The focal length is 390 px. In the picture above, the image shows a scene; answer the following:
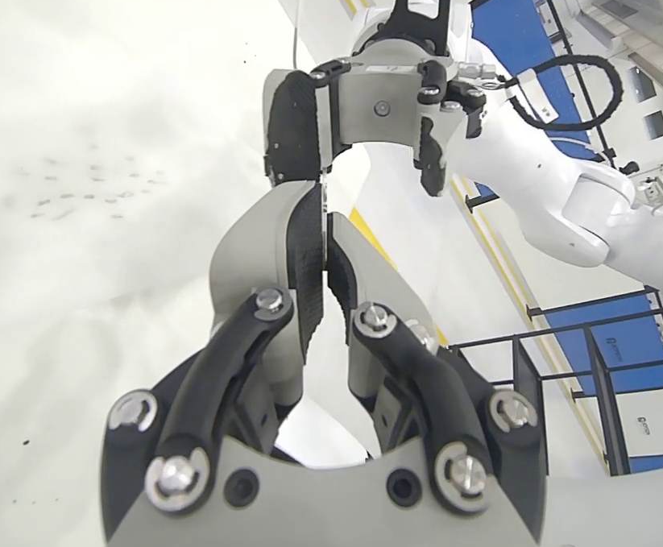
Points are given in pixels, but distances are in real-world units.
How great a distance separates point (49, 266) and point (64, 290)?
1.8 centimetres

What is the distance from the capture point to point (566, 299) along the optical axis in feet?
12.035

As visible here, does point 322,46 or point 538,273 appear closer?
point 322,46

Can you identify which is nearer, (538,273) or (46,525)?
(46,525)

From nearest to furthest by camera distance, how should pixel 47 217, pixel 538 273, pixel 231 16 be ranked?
pixel 47 217, pixel 231 16, pixel 538 273

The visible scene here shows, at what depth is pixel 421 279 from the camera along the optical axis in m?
2.318

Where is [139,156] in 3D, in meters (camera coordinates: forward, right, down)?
(0.307, -0.159, -0.096)

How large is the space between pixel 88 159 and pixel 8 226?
0.242 ft

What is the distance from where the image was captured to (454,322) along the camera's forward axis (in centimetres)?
259.1

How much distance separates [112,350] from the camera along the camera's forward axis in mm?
269

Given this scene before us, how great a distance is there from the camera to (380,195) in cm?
215.1

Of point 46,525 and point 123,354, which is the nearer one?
point 46,525

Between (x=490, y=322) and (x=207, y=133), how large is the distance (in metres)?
3.172

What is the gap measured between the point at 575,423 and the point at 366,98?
458.8 centimetres

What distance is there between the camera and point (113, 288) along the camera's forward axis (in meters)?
0.275

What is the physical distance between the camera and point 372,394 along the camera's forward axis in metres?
0.095

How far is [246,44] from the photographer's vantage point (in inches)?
17.85

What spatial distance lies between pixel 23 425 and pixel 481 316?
3.123m

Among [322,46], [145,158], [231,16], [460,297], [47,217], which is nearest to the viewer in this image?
[47,217]

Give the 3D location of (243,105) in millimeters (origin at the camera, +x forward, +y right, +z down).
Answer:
(425, -102, -193)

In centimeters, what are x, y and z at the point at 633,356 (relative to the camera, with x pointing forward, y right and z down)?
(317.6, 248.8, 69.2)

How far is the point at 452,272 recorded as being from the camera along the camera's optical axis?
276.1cm

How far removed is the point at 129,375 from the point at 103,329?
0.037 metres
